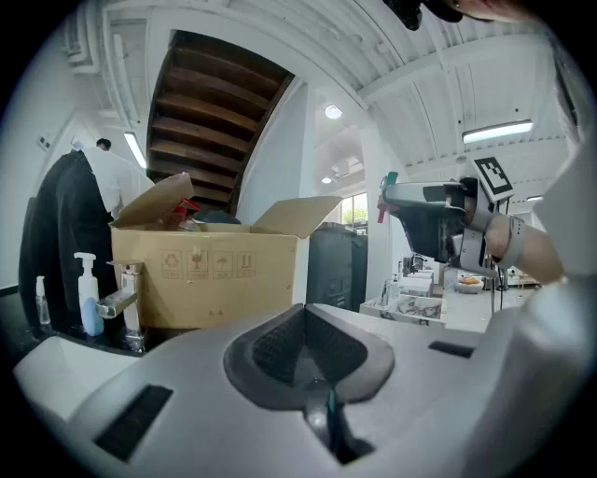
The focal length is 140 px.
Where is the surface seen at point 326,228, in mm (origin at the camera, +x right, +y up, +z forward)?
(188, 62, 1014)

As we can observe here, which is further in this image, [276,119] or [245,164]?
[245,164]

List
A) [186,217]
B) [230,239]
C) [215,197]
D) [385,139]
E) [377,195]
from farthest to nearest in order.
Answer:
[215,197] → [385,139] → [377,195] → [186,217] → [230,239]

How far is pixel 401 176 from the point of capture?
2.092 metres

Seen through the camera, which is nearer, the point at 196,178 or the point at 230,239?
the point at 230,239

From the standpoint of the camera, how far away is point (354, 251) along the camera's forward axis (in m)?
1.374

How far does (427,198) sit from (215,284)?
43.3 centimetres

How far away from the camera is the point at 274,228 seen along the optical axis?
0.642 meters

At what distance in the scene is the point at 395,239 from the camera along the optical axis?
112.7 centimetres

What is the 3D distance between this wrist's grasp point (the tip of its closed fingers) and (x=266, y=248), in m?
0.287

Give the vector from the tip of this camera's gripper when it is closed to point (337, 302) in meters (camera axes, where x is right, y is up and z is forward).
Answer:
(0.272, -0.449, 0.881)

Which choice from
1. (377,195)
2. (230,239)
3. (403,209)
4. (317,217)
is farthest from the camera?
(377,195)

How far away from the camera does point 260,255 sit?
37.0 centimetres

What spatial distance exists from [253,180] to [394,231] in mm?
1645

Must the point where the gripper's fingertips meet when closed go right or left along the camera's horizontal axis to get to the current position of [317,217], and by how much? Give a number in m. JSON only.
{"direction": "right", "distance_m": 0.057}

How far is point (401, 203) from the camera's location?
154 mm

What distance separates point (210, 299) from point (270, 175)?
1.126 metres

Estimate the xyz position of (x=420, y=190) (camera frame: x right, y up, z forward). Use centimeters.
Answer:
(14.4, 5.5, 13.5)

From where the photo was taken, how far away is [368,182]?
1.316m

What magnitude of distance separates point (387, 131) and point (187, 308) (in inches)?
103.12

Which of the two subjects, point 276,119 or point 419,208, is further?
point 276,119

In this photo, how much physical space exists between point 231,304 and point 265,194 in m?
1.055

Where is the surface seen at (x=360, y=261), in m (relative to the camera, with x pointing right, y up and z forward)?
(0.635, -0.265, 1.403)

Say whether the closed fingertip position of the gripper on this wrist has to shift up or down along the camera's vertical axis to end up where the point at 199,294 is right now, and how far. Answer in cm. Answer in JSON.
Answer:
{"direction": "down", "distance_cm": 8.8}

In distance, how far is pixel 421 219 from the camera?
0.579ft

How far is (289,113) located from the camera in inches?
43.56

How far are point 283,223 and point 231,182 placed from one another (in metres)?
1.570
